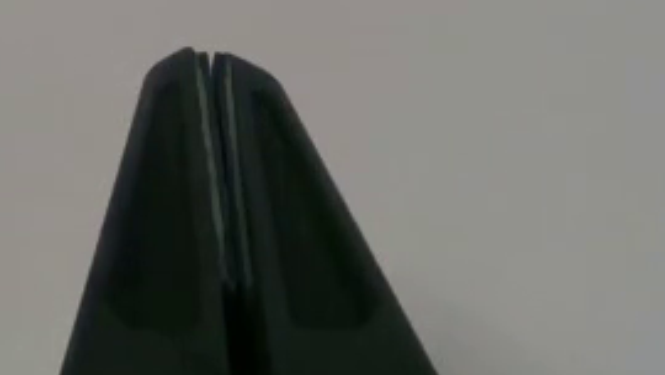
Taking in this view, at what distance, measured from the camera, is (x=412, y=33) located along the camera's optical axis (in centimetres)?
40.4

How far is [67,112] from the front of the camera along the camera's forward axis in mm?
344

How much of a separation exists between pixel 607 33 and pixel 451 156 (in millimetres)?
115

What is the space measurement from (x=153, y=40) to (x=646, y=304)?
0.760 ft

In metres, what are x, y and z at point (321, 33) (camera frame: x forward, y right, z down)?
(0.395, -0.006, -0.075)

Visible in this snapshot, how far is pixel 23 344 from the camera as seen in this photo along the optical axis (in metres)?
0.290

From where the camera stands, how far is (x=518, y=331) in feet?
1.085

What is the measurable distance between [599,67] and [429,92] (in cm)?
8.4

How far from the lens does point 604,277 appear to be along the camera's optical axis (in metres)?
0.350

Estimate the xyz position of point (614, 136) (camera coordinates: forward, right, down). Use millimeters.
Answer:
(388, 120, -24)

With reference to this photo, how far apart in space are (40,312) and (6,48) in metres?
0.135

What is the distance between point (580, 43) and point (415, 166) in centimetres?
11.7

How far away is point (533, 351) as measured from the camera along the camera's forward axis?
328 millimetres

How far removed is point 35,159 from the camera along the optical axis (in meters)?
0.330

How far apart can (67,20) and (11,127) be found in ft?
0.221

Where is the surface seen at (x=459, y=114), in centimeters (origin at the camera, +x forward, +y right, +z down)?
(38.0, 5.4, -3.3)

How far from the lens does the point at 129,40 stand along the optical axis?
0.372 meters

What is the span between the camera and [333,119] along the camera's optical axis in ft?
1.206
